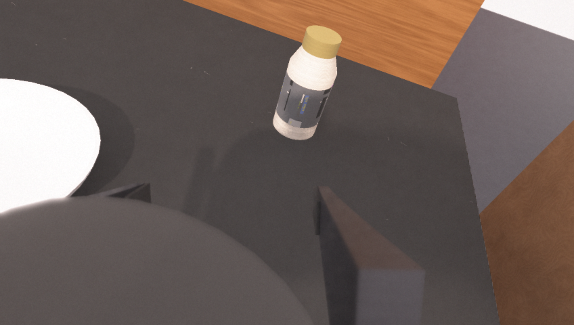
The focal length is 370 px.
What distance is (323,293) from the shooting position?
0.792ft

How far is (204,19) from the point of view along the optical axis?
47.0 cm

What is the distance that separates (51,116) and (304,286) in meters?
0.219

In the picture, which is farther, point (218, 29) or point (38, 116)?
point (218, 29)

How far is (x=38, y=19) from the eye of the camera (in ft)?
1.251

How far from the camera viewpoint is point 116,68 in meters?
0.356

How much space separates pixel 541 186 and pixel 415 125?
0.227m

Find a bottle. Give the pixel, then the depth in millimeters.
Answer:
(307, 84), 303 millimeters

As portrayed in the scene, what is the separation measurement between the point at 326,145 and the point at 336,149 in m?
0.010

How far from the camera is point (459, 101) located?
2360 millimetres

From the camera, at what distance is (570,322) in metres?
0.379

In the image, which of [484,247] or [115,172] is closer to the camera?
[115,172]

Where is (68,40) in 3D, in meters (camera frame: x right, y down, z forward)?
(-0.220, -0.123, 0.368)

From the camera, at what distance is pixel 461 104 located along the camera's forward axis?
233.3cm

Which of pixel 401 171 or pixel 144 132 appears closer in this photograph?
pixel 144 132

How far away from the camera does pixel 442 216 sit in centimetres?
32.1

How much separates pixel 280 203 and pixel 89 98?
0.190 metres

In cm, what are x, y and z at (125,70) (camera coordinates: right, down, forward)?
(-15.7, -8.9, 35.6)
